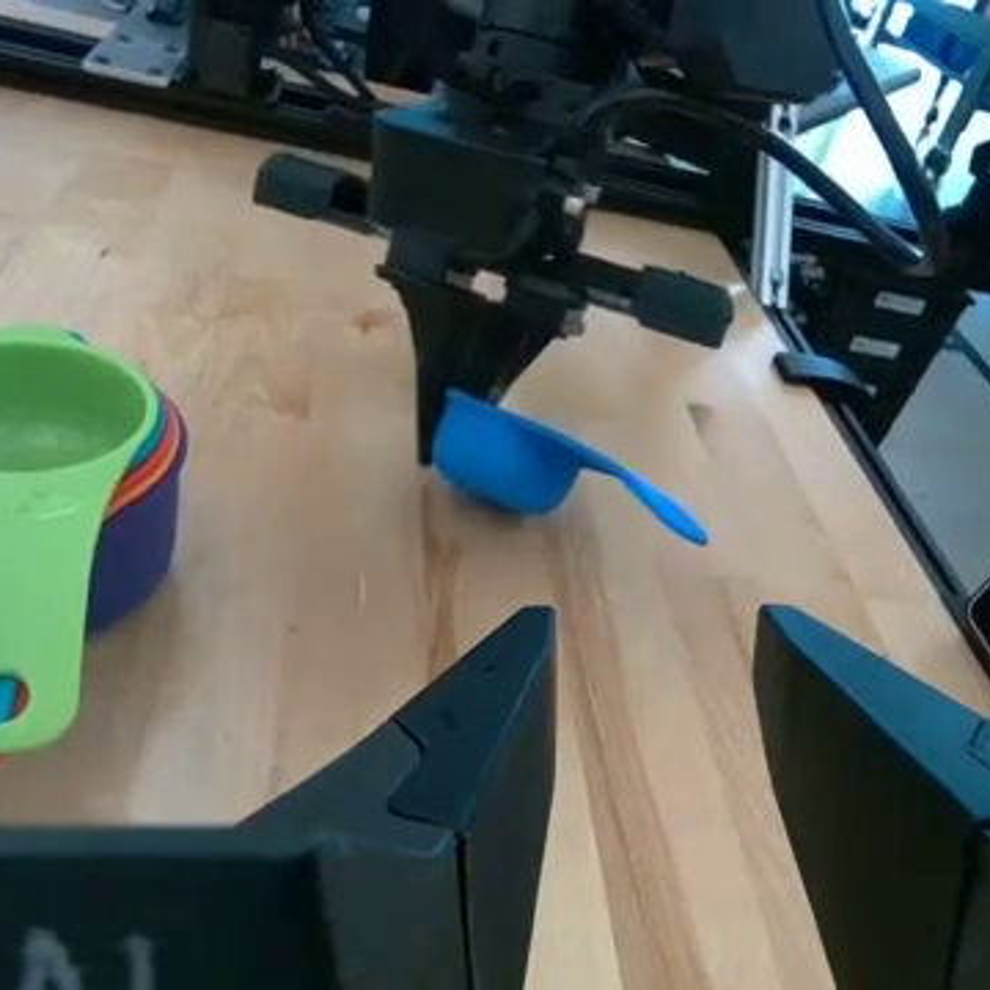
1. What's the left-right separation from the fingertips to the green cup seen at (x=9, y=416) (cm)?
17.7 cm left.
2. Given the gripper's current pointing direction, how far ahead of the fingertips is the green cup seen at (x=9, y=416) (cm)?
15.8 cm.
